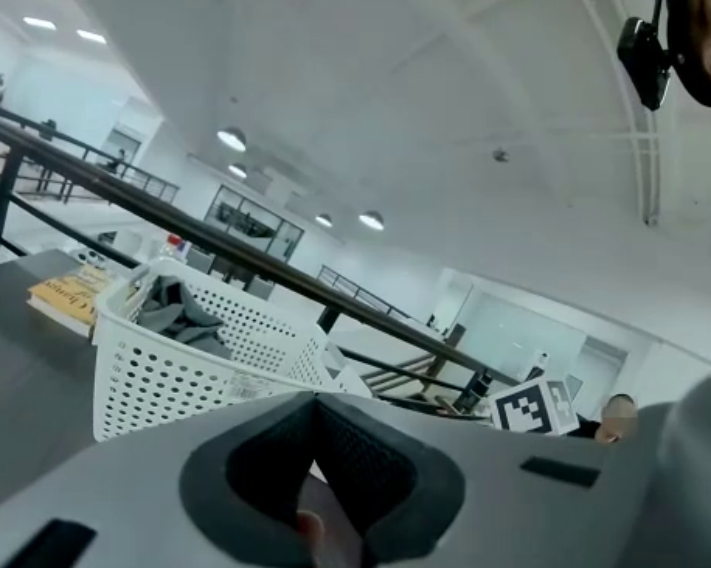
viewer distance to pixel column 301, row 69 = 2.6 m
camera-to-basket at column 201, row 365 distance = 0.2 m
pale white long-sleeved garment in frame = no
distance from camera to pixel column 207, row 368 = 0.2 m
